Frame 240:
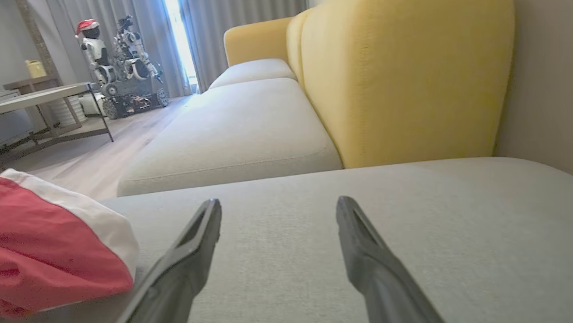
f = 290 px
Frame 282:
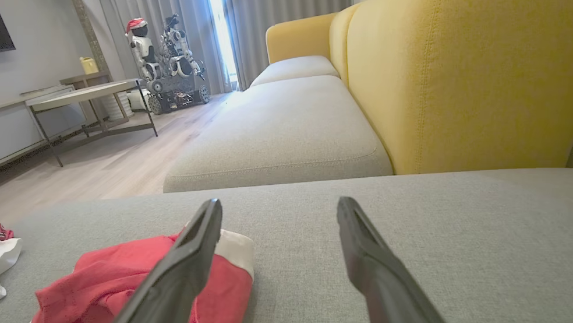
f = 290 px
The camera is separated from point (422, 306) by 0.07 m.
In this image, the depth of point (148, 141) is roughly 2.30 m.
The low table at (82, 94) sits 1.96 m from the camera.
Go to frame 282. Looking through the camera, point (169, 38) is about 3.36 m away.
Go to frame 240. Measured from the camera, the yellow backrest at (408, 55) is 0.54 m away.
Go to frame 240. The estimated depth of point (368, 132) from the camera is 0.61 m.
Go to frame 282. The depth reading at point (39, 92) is 2.32 m.
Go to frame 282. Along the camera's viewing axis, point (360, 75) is 1.12 m out.
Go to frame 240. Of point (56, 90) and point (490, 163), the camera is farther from point (56, 90).
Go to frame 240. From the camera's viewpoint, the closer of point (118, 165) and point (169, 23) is point (118, 165).
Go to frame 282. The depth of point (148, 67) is 3.54 m.
